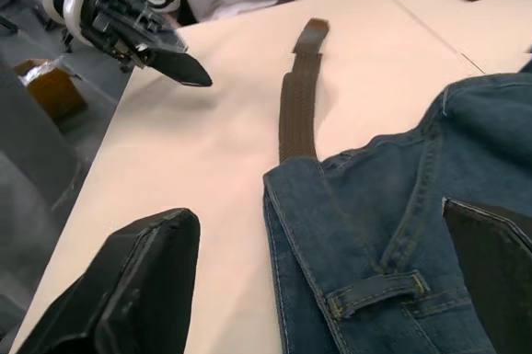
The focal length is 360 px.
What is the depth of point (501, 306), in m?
0.076
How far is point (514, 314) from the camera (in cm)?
7.1
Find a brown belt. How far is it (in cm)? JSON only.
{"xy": [299, 83], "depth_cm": 34.7}
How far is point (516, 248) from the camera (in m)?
0.069
